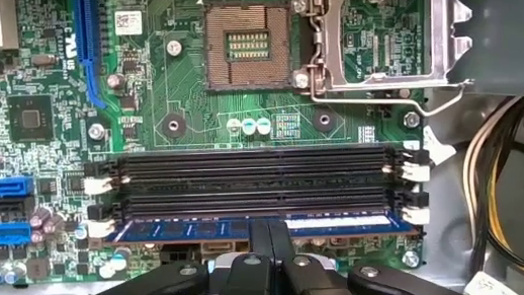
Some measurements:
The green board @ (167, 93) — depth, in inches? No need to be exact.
8in.
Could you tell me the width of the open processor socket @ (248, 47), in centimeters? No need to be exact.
4cm.
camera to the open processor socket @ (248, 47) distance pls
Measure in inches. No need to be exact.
8in.
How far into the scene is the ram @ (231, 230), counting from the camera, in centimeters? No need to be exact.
18cm.
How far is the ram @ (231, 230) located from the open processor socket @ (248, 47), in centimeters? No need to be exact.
9cm.
